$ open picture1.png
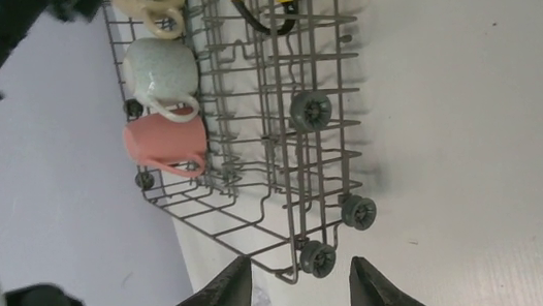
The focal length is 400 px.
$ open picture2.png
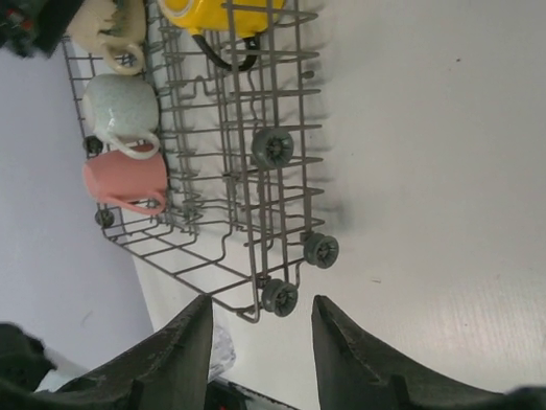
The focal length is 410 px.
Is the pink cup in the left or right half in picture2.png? left
